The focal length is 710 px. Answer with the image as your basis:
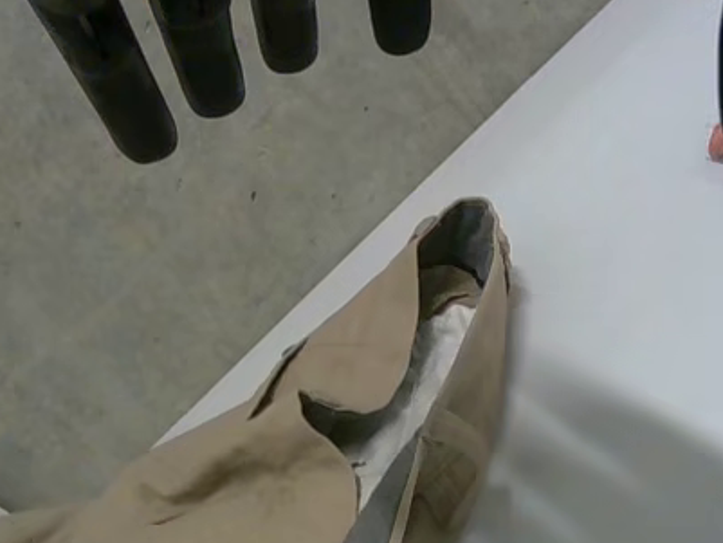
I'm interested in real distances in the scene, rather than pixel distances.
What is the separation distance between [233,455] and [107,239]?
35.9 centimetres

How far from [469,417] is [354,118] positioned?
0.46 m

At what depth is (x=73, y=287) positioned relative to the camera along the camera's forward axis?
64.1cm

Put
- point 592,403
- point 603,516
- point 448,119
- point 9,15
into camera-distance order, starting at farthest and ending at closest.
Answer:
point 448,119
point 9,15
point 592,403
point 603,516

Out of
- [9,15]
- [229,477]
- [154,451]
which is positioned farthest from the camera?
[9,15]

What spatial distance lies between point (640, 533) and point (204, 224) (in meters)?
0.53

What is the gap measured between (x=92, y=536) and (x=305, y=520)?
0.17 meters

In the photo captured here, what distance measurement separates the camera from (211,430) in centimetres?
43.1

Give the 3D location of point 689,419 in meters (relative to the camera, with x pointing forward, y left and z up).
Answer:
(0.209, -0.102, -0.046)

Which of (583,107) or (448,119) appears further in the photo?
(448,119)

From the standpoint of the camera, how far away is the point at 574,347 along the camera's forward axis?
0.28 meters

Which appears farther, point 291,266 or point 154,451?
point 291,266

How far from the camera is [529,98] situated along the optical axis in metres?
0.64

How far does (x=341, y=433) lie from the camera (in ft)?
1.12

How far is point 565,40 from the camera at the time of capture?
0.70m

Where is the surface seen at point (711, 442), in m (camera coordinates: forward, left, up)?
(0.197, -0.103, -0.050)

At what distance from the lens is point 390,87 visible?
0.67m

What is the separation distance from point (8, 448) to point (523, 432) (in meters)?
0.55

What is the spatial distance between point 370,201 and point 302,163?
0.07 metres

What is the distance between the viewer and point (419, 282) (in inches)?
14.10

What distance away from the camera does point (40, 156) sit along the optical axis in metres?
0.62

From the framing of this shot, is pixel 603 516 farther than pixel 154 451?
No

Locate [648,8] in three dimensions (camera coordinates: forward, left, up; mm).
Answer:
(583, -239, 220)
